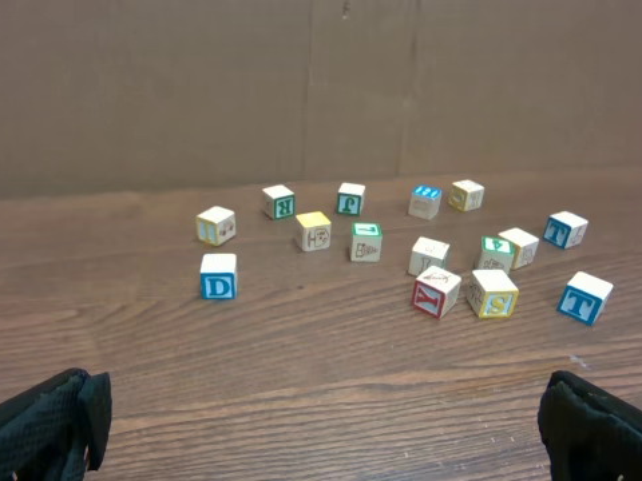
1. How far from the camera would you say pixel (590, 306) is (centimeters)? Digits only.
37.6
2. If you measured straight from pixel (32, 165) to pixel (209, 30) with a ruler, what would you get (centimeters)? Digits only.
28.6
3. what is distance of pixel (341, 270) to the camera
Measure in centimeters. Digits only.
43.8
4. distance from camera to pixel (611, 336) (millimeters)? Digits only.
371
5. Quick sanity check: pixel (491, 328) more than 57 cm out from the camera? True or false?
False
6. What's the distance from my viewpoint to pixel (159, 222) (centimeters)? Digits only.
50.7
